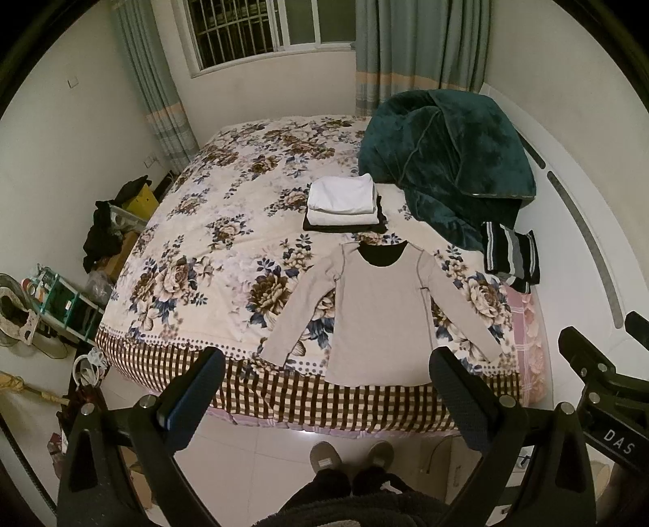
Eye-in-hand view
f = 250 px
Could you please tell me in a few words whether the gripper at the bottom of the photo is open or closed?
It is open.
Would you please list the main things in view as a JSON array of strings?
["bed", "floral bedspread", "light long-sleeved top", "folded white cloth", "folded dark cloth", "dark green blanket", "black and white striped item", "curtains", "window", "person's legs and shoes", "black gripper"]
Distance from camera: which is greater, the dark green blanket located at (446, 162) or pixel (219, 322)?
the dark green blanket located at (446, 162)
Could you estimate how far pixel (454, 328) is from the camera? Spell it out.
sixty-nine centimetres
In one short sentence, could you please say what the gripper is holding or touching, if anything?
The gripper doesn't appear to be holding anything.
